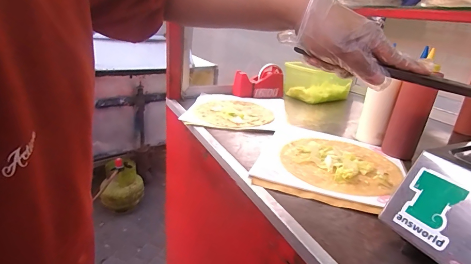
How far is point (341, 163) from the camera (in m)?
0.524
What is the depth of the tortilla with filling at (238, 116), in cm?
76.2
